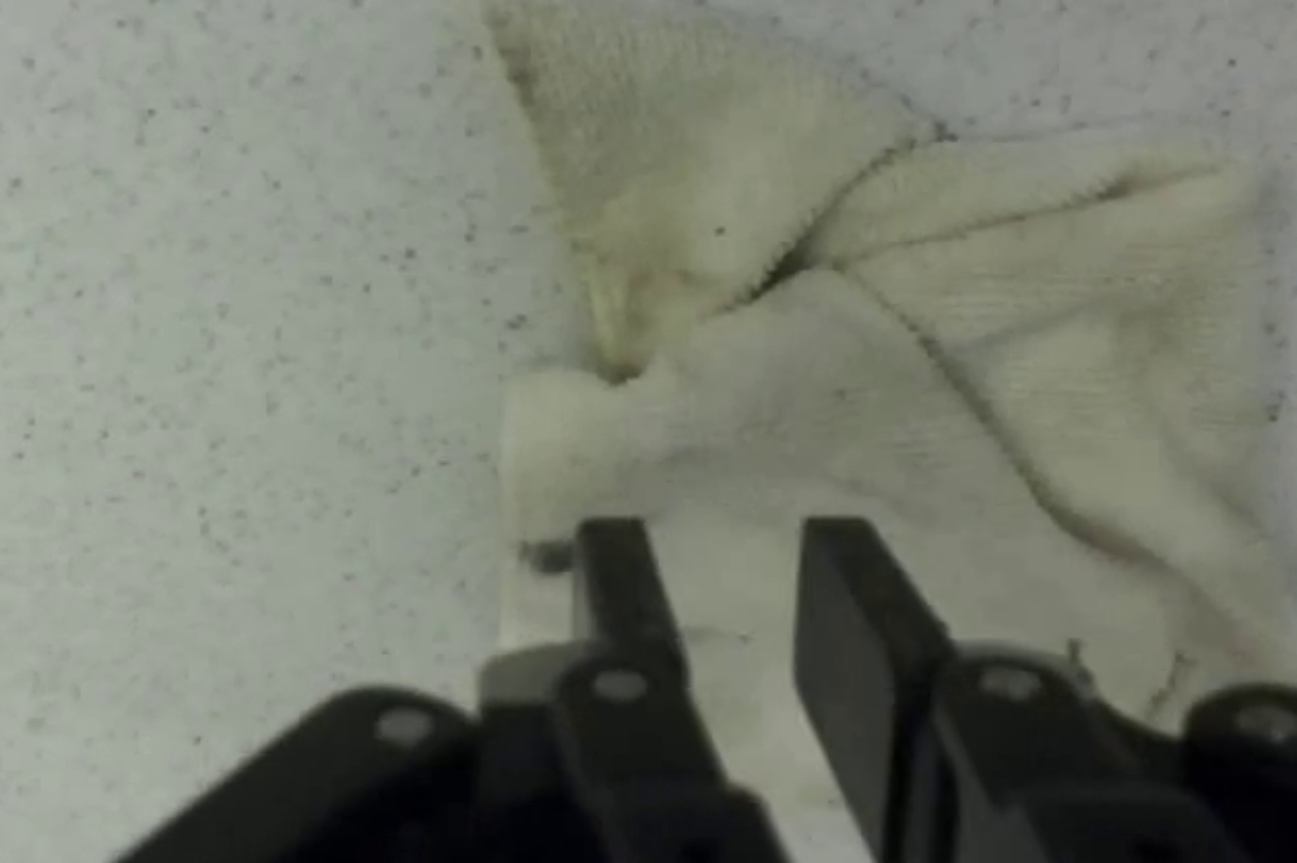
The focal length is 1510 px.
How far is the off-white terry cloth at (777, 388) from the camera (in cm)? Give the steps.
True span ≈ 13.8 cm
Opposite edges: (510, 397), (1261, 374)
Span in the image = √((1261 − 510)² + (397 − 374)²) = 751 px
Distance = focal length × true span / span in the image = 1510 × 13.8 / 751 = 27.7 cm
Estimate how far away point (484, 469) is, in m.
0.303
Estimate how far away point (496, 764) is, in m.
0.125
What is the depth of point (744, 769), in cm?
32.7
